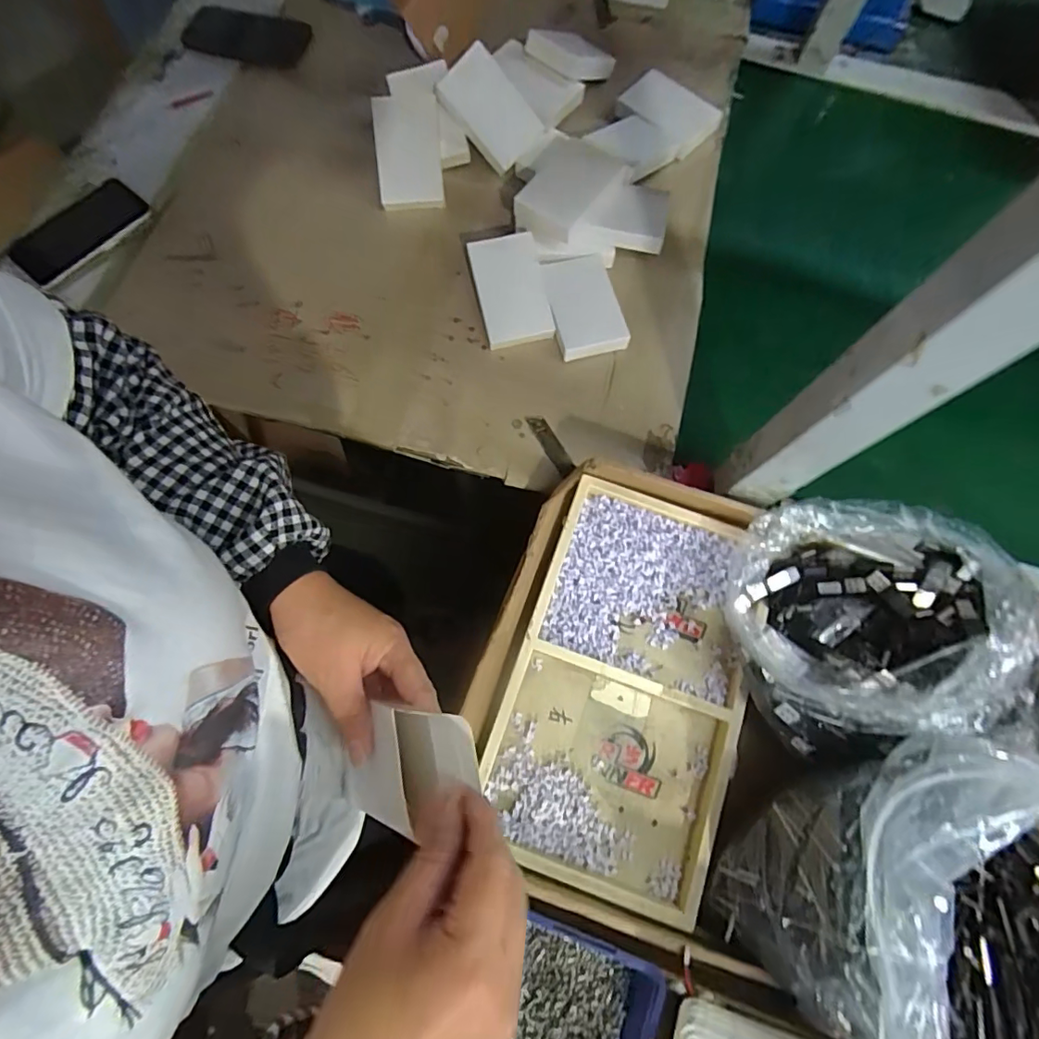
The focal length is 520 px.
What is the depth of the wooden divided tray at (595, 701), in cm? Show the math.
Edge pixels: (655, 497), (584, 893)
True span across the view ≈ 35.1 cm
Span in the image = sqrt((655 - 584)^2 + (893 - 497)^2) = 402 px
Distance from the camera = focal length * true span / span in the image = 520 * 35.1 / 402 = 45.4 cm
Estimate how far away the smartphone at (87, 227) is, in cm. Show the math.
Edge pixels: (19, 271), (137, 193)
True span across the view ≈ 16.0 cm
Span in the image = sqrt((137 - 19)^2 + (271 - 193)^2) = 141 px
Distance from the camera = focal length * true span / span in the image = 520 * 16.0 / 141 = 59.0 cm
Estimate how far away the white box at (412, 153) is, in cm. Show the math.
Edge pixels: (402, 97), (412, 209)
True span across the view ≈ 13.2 cm
Span in the image = sqrt((412 - 402)^2 + (209 - 97)^2) = 112 px
Distance from the camera = focal length * true span / span in the image = 520 * 13.2 / 112 = 61.3 cm
